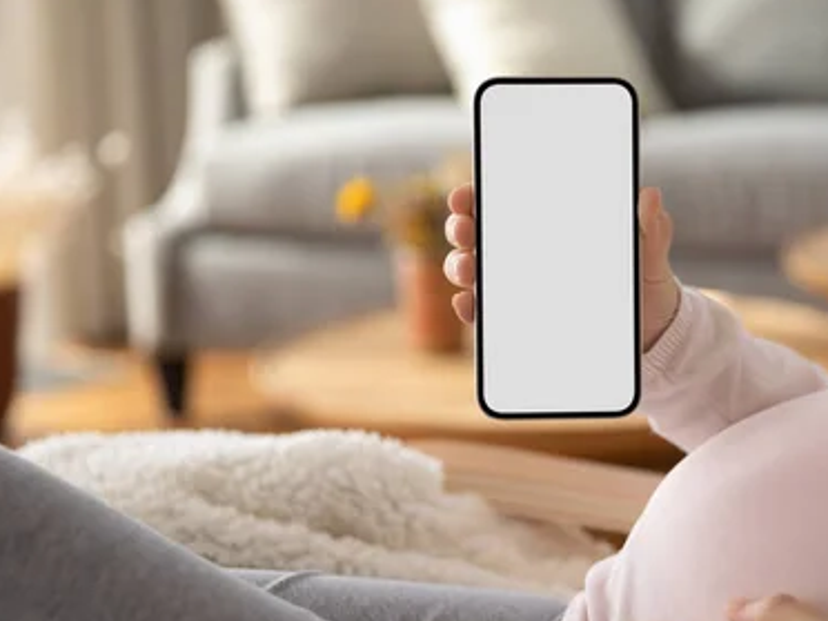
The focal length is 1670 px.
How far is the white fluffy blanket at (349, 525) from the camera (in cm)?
105.7
